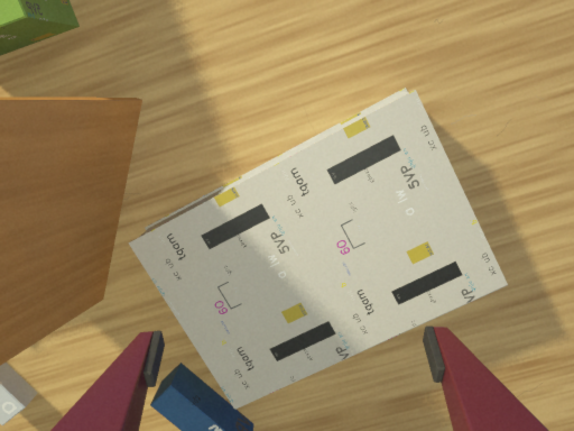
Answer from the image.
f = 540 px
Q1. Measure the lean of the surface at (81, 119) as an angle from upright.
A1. About 11 degrees

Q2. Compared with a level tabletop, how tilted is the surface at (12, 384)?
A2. About 90 degrees

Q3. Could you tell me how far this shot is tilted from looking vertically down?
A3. About 15 degrees

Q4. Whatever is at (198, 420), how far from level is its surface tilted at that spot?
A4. About 1 degree

